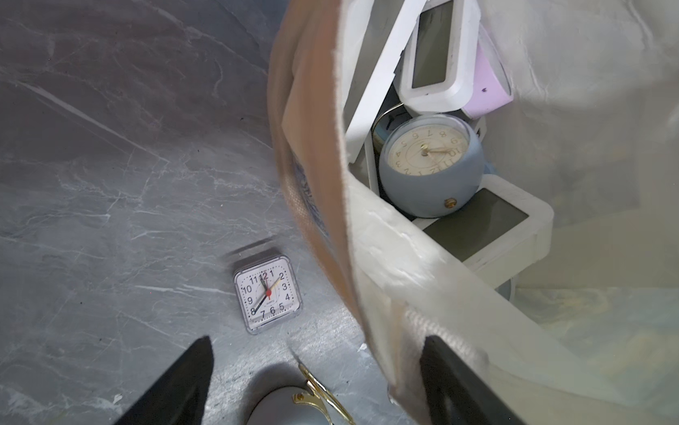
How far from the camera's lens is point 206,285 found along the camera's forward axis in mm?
268

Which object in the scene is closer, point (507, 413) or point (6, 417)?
point (507, 413)

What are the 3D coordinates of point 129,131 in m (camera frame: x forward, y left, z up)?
(0.245, 0.204, 0.073)

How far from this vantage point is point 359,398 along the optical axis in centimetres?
33.1

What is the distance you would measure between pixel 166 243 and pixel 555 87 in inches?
16.34

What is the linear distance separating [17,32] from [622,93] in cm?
54.6

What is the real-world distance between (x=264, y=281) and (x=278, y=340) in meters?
0.069

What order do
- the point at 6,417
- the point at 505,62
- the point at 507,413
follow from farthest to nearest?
the point at 505,62 → the point at 6,417 → the point at 507,413

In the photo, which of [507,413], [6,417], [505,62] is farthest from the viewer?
[505,62]

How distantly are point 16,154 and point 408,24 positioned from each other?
351mm

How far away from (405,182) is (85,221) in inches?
11.29

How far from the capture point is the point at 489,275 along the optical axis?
0.226 meters

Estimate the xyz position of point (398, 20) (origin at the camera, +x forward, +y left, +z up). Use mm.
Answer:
(224, -48, 150)

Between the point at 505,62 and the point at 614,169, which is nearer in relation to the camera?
the point at 614,169

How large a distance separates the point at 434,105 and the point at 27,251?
365 mm

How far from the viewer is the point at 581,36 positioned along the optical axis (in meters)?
0.247

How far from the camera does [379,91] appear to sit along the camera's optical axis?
0.244 metres

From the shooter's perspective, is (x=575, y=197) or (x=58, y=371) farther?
(x=575, y=197)

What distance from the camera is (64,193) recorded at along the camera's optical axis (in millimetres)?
224

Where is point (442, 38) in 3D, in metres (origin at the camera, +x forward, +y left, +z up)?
(0.223, -0.083, 0.134)

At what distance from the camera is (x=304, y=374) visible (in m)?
0.304

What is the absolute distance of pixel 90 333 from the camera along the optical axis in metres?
0.229

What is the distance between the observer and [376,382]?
34.2 centimetres
